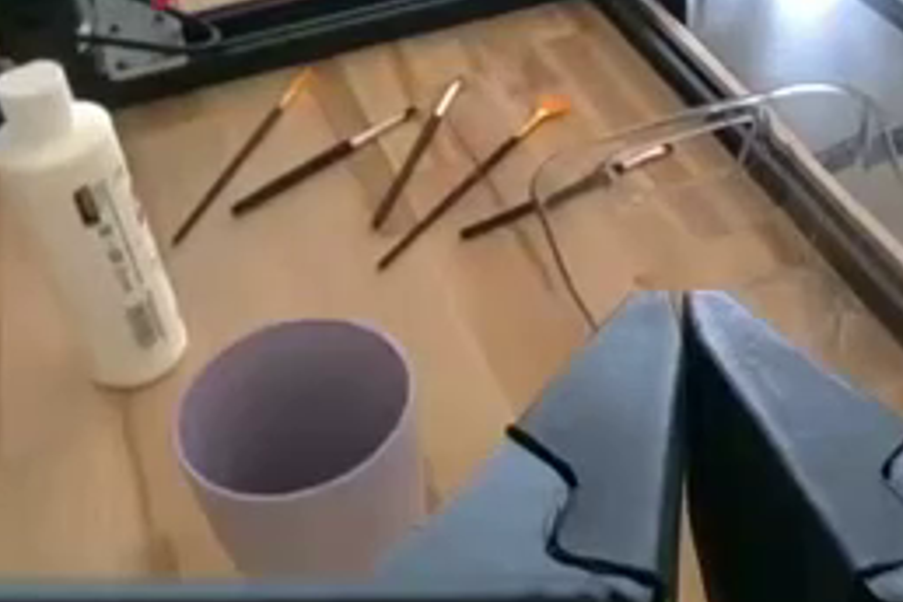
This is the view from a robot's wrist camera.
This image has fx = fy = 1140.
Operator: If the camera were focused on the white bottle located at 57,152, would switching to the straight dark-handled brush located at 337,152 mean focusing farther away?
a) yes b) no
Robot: a
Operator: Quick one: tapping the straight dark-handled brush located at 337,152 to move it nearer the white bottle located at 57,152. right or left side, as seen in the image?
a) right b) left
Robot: a
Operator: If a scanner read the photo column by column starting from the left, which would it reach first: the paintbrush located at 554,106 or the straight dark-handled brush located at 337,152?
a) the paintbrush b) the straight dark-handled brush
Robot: b
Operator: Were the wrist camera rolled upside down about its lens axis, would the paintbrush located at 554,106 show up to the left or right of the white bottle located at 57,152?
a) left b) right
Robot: a
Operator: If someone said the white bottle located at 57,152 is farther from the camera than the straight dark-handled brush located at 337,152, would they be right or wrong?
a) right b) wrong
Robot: b
